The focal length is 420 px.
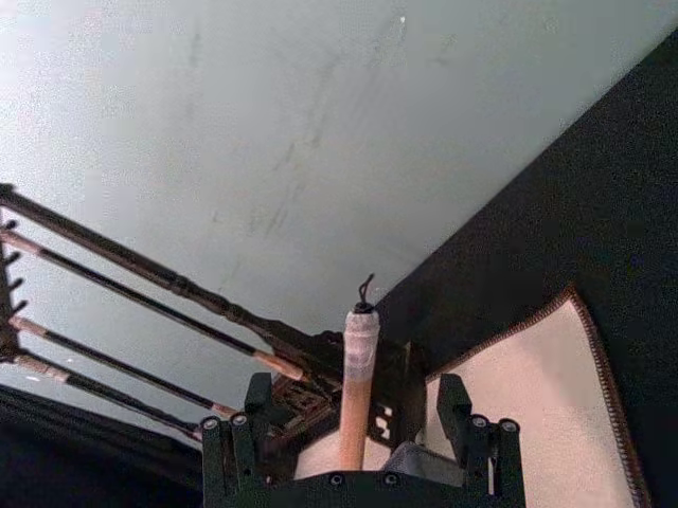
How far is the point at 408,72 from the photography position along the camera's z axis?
1.065ft

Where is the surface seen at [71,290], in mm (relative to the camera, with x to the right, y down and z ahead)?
(-410, 56, 640)

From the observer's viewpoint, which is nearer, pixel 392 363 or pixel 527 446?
pixel 527 446

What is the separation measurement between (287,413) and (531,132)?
12.69 inches

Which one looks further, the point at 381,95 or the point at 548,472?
the point at 381,95

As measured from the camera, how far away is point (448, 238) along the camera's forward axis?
0.425 meters

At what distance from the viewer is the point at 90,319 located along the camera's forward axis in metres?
0.695

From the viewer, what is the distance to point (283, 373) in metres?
0.297

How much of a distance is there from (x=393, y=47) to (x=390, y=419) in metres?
0.277

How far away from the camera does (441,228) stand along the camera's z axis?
1.393ft

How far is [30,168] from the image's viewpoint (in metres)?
0.472

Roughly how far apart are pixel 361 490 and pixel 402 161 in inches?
12.62

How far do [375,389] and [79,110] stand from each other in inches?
15.02

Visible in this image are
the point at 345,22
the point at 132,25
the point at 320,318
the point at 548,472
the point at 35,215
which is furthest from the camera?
the point at 320,318

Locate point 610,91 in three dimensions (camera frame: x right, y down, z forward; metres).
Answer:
(0.196, -0.117, 0.295)

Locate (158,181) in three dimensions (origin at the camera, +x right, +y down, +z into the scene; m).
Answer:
(-0.193, -0.079, 0.450)

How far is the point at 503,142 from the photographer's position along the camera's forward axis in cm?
35.0

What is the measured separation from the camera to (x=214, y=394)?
0.812 metres

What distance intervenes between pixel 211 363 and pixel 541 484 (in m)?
0.619

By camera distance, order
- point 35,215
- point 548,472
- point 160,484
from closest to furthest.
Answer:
1. point 548,472
2. point 35,215
3. point 160,484

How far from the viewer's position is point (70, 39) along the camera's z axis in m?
0.355

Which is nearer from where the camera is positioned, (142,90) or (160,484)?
(142,90)

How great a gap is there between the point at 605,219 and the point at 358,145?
0.207 m
